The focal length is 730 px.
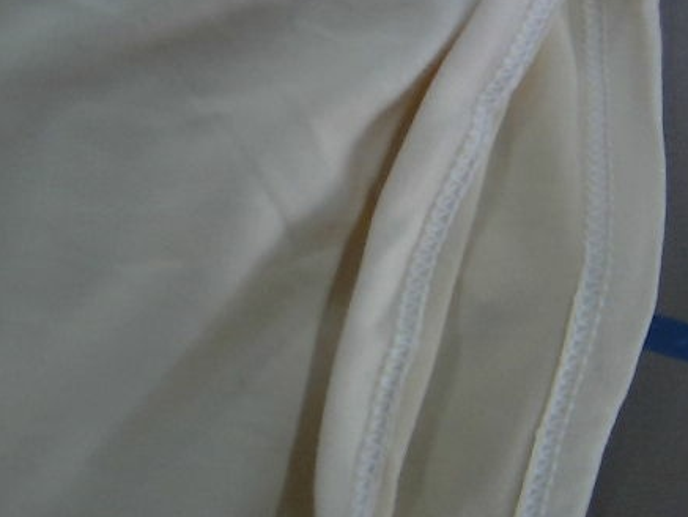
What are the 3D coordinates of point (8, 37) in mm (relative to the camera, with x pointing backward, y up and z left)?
(-185, 58, 88)

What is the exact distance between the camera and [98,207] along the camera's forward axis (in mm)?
175

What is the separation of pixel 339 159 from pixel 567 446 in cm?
9.0

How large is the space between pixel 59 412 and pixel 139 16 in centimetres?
10.4

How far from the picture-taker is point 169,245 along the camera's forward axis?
17.7cm

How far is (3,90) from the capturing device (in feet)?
0.590

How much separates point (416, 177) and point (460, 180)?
12mm

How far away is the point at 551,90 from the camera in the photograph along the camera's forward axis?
0.198 m

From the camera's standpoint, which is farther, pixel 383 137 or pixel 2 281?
pixel 383 137

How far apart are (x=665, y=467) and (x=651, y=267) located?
0.049 m

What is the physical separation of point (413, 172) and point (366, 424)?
61mm

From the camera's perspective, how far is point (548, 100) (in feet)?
0.648

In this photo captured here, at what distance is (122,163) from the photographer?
17.7 centimetres

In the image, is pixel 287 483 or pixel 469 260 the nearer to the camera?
pixel 287 483

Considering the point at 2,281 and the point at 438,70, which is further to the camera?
the point at 438,70

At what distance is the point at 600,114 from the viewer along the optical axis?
20.1cm

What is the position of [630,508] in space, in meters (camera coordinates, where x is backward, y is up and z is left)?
(-0.181, -0.060, -0.069)

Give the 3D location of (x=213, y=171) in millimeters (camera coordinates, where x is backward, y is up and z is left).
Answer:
(-182, 22, 33)

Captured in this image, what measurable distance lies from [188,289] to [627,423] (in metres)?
0.114

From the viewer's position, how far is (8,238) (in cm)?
17.3

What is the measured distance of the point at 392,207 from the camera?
0.578ft
